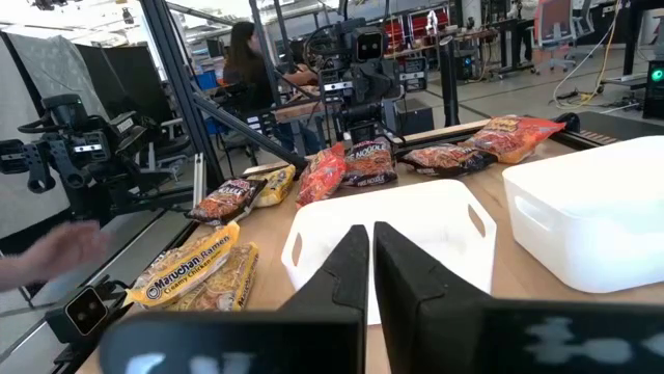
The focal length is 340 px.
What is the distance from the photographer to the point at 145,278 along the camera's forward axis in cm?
35.4

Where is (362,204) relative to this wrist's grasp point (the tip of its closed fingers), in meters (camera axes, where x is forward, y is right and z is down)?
(0.307, 0.029, 0.006)

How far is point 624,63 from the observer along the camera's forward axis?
11.383 ft

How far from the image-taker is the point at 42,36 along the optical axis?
2.936 m

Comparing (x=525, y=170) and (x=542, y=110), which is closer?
(x=525, y=170)

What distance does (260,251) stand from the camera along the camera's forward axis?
0.498 m

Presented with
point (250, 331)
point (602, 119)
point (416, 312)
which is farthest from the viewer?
point (602, 119)

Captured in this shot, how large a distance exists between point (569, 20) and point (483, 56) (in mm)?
1077

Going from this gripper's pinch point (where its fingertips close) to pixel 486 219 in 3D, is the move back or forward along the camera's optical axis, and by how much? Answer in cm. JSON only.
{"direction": "forward", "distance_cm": 20.2}

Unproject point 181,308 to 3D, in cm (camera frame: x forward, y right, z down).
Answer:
(35.6, -15.8, 13.1)

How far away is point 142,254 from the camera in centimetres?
252.7

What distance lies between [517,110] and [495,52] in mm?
1993

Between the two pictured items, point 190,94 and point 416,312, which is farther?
point 190,94

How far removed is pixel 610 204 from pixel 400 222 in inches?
9.98

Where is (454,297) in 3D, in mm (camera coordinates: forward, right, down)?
(60, 22, 20)

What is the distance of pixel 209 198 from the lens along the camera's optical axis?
0.646 meters

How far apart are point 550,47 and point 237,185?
521.9 cm

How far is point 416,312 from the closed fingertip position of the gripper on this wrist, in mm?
48

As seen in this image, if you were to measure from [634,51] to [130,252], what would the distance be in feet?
16.506

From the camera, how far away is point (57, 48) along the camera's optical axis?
3.053 m

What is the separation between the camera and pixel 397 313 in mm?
74

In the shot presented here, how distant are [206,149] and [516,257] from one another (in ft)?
2.095

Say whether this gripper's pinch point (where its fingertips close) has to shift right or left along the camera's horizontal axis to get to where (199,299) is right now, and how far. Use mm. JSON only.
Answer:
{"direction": "left", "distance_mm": 151}

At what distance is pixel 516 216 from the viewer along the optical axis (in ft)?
1.216

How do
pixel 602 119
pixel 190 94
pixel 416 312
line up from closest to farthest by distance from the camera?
pixel 416 312
pixel 190 94
pixel 602 119

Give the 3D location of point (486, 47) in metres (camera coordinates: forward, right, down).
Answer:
(4.965, 2.301, -2.019)

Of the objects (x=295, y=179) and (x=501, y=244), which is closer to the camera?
(x=501, y=244)
